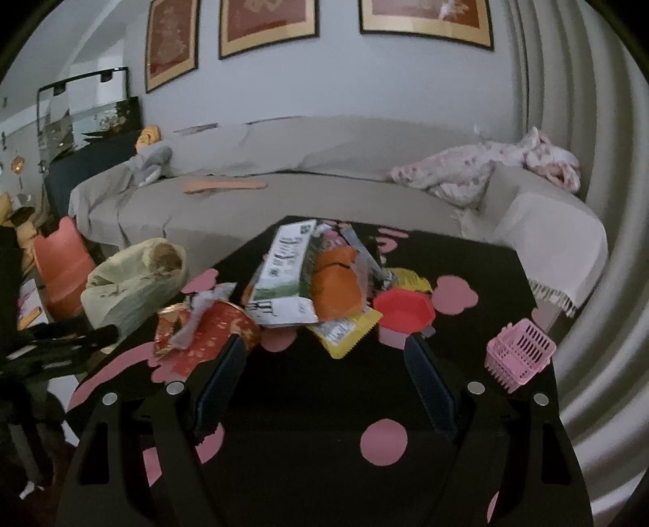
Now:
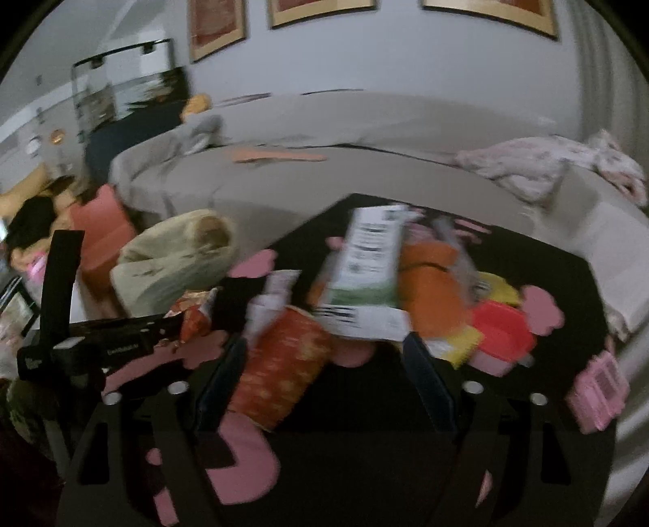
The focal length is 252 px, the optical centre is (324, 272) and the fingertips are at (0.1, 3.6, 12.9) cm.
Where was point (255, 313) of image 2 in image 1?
[195, 303]
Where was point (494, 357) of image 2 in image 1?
[395, 331]
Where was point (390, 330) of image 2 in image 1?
[300, 314]
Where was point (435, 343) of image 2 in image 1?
[340, 323]
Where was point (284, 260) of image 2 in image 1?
[225, 275]
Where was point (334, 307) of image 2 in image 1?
[258, 302]
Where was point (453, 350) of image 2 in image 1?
[356, 328]
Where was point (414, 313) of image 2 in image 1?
[321, 301]
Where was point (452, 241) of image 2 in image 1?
[358, 244]
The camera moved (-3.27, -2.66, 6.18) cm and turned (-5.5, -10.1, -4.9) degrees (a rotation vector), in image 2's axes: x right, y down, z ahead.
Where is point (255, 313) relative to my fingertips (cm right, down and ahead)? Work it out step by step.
Match in image 1: (195, 303)
Lens distortion: large, but it has little effect on this depth
Corrected for the turn = (195, 303) rotated by (5.5, 10.1, 4.9) degrees = (246, 269)
Parallax in y = 269 - 313 = -44 px
Pixels from centre = 269 - 272 = -3 px
Depth = (focal length × move down - pixels from centre × move ahead) / parallax = (252 × (-2.66) - (-3) × 6.18) / (-44) = (-670.32 - (-18.54)) / (-44) = -651.78 / (-44) = 14.8 cm
Right of the camera ≈ -4.2 cm
Down from the camera ≈ 2.5 cm
Offset = (right, down, depth) - fingertips = (-4.2, 2.5, 14.8) - (0.1, 3.6, 12.9) = (-4.3, -1.1, 1.9) cm
Between the fingers? no
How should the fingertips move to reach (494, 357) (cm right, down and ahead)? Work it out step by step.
Match in image 1: (395, 331)
Lens distortion: too large to triangulate
Depth ≈ 16.6 cm
Right of the camera ≈ 14.2 cm
Down from the camera ≈ 7.1 cm
Offset = (right, down, depth) - fingertips = (14.2, 7.1, 16.6) - (0.1, 3.6, 12.9) = (14.1, 3.5, 3.7) cm
Between the fingers? no
